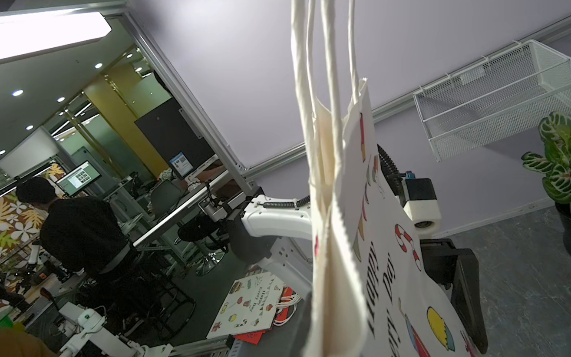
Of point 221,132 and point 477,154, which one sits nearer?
point 477,154

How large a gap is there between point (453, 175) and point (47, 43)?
935 mm

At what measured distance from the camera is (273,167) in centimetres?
89.7

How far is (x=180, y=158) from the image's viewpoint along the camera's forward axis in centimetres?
102.7

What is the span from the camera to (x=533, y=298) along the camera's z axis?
0.555 metres

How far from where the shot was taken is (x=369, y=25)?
0.623 meters

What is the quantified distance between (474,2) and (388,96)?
257 millimetres

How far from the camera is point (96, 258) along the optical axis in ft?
8.332

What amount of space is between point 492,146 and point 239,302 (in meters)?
0.932

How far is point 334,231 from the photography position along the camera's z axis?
0.087 meters

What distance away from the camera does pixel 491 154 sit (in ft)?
2.214

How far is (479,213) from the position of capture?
750 mm

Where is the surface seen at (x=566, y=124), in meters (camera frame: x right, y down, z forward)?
(0.459, -0.081, 0.417)

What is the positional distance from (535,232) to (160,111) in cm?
108.3

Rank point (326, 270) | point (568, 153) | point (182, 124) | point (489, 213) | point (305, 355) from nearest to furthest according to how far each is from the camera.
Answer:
point (305, 355) < point (326, 270) < point (568, 153) < point (489, 213) < point (182, 124)

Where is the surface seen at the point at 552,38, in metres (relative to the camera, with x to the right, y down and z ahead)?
(0.554, -0.268, 0.515)

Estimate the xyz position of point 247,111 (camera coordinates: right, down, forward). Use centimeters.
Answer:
(-10.3, -18.2, 83.8)

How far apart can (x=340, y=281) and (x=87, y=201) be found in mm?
2921

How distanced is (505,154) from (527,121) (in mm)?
206

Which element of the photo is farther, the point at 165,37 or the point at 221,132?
the point at 221,132

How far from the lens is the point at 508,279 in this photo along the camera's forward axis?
609mm

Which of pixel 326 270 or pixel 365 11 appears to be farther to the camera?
pixel 365 11

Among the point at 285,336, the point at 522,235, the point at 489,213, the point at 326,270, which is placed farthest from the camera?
the point at 285,336
